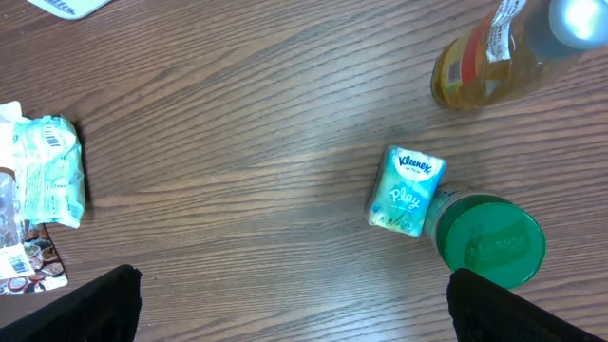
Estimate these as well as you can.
If you rotated this photo by 180 degrees, would the green-lidded jar be the lower of the two, compared with the barcode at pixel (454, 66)?

No

Turn the image a quarter turn counterclockwise. Which of the teal-and-white wrapper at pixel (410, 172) or the green-lidded jar would then be further left?

The teal-and-white wrapper

